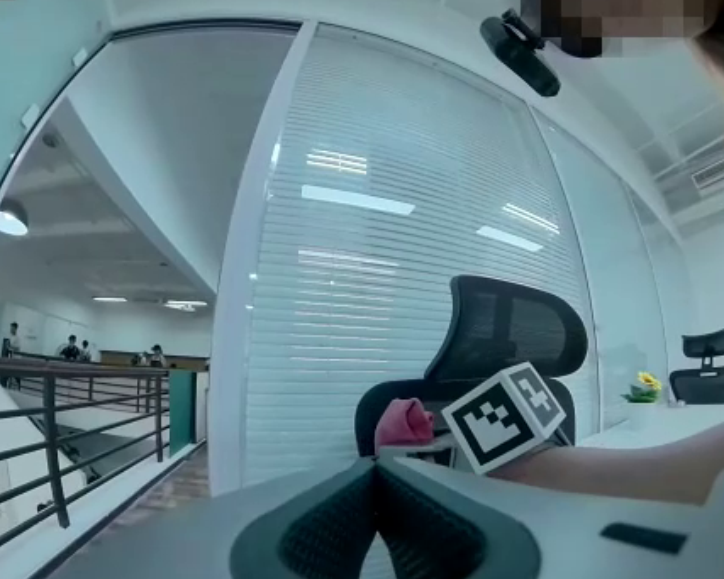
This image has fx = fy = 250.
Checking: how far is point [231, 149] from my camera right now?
2.441 m
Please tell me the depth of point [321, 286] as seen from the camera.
0.505 m
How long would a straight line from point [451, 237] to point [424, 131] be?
0.403 m
